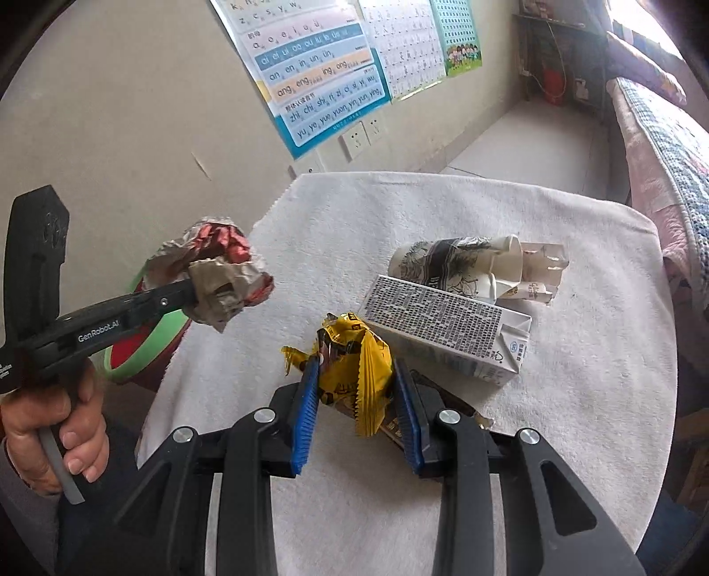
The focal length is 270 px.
How far back from the lens is pixel <168, 192>? 42.0 cm
Estimate the distance from the camera to pixel <125, 255>. 40.4 cm
What's the range from the camera to pixel <500, 106>? 115.4 cm
What's the camera depth reading for pixel <425, 450>? 6.4 cm
Determine whether pixel <489, 395> is located at a distance greater than 30 cm from the camera. no
